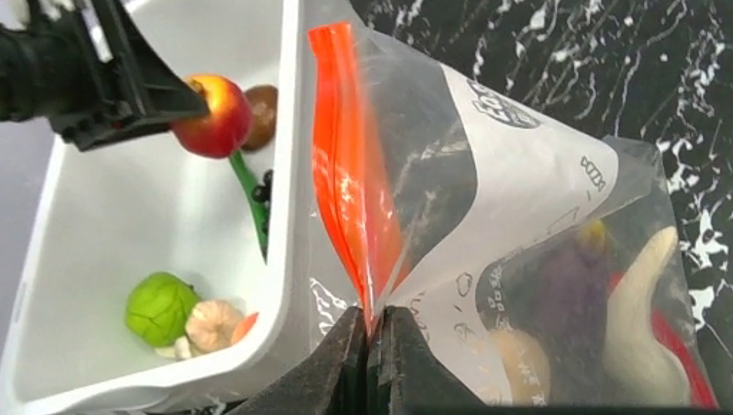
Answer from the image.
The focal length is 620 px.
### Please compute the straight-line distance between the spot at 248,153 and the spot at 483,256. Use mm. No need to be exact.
~561mm.

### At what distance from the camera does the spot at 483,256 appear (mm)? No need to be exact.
~153mm.

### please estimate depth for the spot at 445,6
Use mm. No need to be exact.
~603mm.

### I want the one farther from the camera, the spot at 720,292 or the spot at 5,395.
The spot at 5,395.

